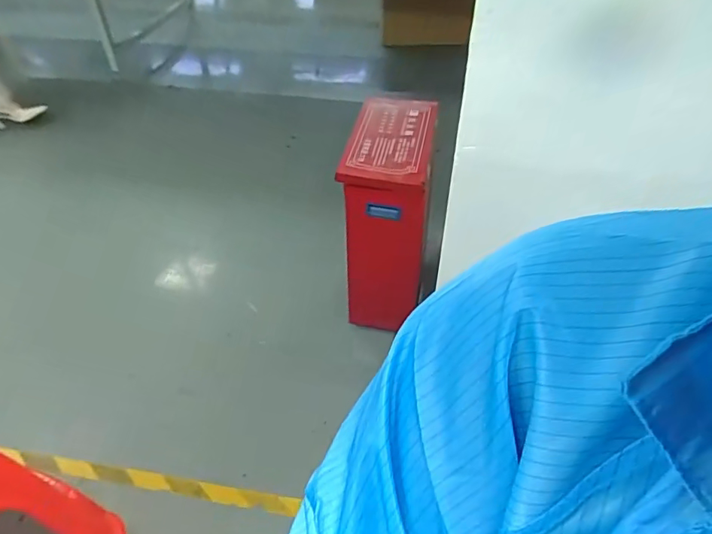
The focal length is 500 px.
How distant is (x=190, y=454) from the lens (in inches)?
63.61

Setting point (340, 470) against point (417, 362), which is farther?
point (340, 470)

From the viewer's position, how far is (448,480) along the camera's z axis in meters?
0.21

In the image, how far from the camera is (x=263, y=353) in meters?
1.56

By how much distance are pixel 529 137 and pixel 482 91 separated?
11.4cm

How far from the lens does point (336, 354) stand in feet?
5.08

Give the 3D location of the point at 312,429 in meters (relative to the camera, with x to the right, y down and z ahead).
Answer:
(-0.137, 0.514, 1.588)

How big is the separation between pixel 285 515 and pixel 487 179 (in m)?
0.79

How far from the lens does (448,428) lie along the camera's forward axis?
214 mm

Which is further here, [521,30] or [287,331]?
[287,331]

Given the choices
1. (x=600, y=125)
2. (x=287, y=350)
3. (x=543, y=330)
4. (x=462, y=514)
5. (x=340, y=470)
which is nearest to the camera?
(x=543, y=330)

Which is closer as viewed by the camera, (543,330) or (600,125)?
(543,330)

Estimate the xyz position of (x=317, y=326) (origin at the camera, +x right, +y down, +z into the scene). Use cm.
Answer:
(-12.0, 18.3, 156.3)

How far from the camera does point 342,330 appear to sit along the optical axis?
5.127 feet

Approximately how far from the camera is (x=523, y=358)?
0.629 ft

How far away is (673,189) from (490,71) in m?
0.36

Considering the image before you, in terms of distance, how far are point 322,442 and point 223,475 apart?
0.33 m

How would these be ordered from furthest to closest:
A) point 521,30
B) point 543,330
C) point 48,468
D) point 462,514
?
point 48,468
point 521,30
point 462,514
point 543,330

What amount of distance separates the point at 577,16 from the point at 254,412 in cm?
141.3

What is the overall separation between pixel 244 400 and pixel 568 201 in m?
1.20

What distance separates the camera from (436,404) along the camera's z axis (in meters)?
0.22

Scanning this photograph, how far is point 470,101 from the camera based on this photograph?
0.71 m

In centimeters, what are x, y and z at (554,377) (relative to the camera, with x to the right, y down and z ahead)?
(7.0, 3.9, 17.8)
